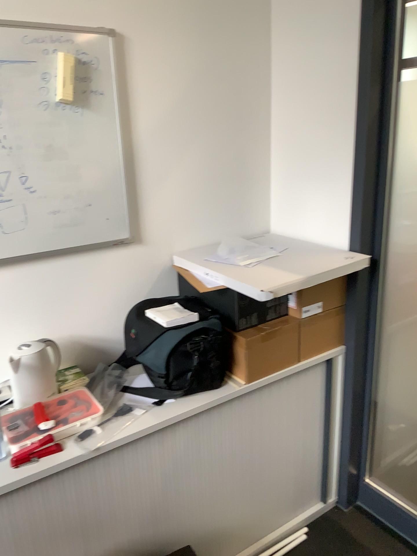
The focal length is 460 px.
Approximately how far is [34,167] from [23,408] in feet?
2.43

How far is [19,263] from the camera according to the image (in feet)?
4.92

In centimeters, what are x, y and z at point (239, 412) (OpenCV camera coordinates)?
(11, 49, 162)

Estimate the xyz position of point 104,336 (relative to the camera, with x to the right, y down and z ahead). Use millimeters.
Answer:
(-388, 243, 1733)

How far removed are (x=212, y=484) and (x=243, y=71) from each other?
1.56 m

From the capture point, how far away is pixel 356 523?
1948 millimetres

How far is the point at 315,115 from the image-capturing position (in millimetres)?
1749

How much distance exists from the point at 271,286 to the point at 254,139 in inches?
30.8

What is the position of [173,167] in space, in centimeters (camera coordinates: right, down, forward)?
(-13, -40, 175)

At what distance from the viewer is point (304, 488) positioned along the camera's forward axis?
6.36ft

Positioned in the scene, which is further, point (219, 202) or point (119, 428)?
point (219, 202)

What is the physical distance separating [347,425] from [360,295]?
0.58m

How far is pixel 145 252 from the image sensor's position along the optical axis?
1753 millimetres

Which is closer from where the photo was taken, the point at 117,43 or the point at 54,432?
the point at 54,432

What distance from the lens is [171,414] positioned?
4.75ft

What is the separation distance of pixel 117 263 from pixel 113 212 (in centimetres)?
19

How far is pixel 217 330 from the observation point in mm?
1509

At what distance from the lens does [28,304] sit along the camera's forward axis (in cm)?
155

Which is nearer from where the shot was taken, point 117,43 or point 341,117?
point 117,43

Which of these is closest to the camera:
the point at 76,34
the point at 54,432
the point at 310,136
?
the point at 54,432

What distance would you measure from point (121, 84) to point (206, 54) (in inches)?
14.8

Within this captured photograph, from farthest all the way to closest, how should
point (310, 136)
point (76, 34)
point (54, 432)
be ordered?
point (310, 136)
point (76, 34)
point (54, 432)

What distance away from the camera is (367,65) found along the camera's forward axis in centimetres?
152
